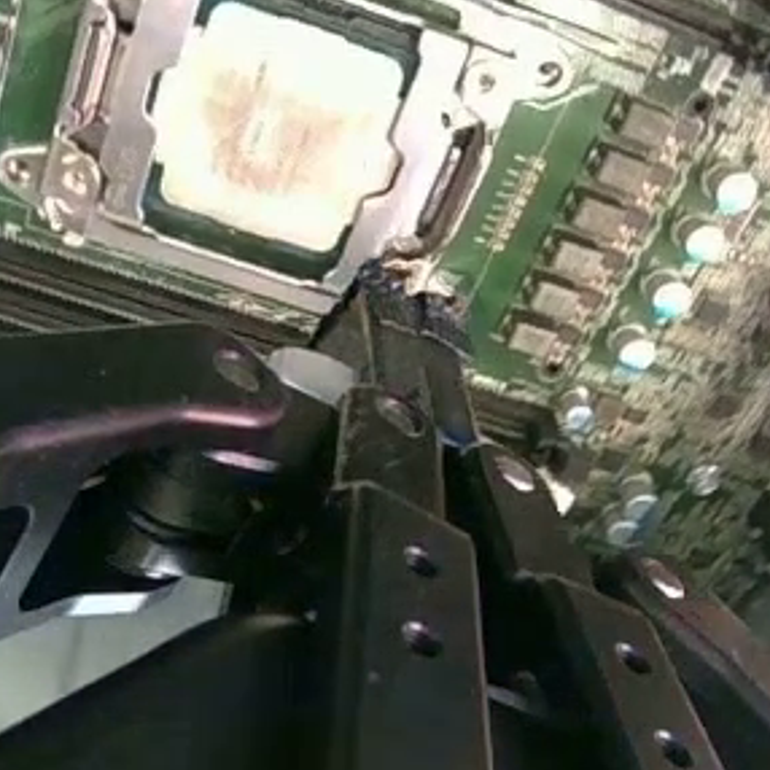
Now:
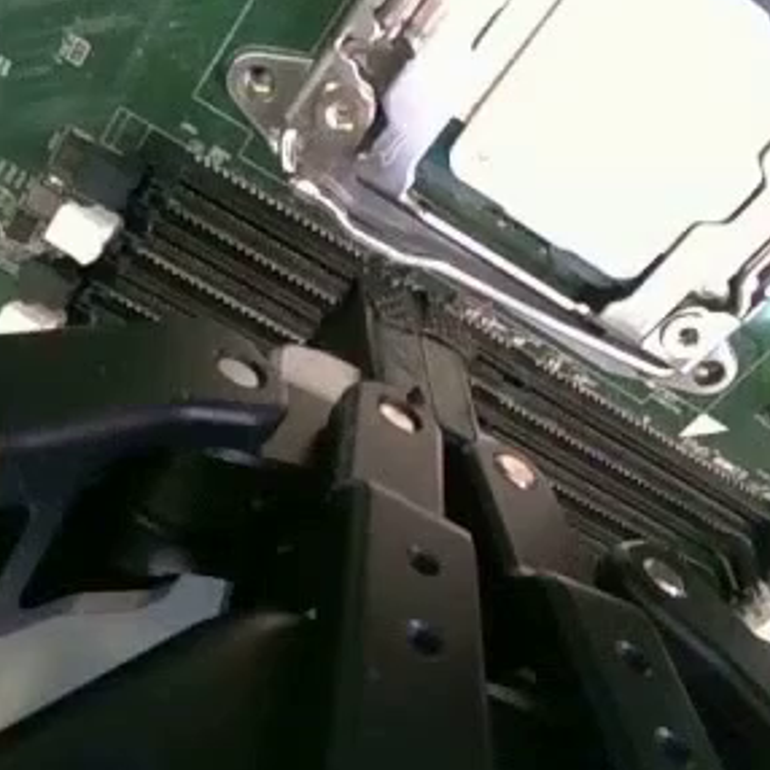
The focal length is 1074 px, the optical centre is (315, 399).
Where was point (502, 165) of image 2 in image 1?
[200, 188]
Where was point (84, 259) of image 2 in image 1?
out of view
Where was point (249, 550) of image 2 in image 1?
on the gripper
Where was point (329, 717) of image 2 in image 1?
on the gripper
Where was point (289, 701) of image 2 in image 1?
on the gripper
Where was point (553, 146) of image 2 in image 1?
[231, 167]
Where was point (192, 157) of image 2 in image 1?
out of view
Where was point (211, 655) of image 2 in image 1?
on the gripper
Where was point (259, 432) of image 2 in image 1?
on the gripper
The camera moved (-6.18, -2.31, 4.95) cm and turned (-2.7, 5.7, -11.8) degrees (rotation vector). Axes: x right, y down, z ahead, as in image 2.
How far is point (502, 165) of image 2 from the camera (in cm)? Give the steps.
In image 1: (200, 188)
Lens distortion: small
With the camera's turn undone = (200, 188) rotated by (2.7, -5.7, 11.8) degrees = (142, 101)
Parallax in x = 142 − 502 = -360 px
Pixels from centre = 142 − 315 = -173 px
Depth = (focal length × move right − pixels from centre × move ahead) / parallax = (1074 × (-6.18) − (-173) × 4.95) / (-360) = (-6637.32 − (-856.35)) / (-360) = -5780.97 / (-360) = 16.1 cm
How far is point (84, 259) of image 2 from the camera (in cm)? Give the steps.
In image 1: out of view, so can't triangulate
Depth ≈ 16.0 cm
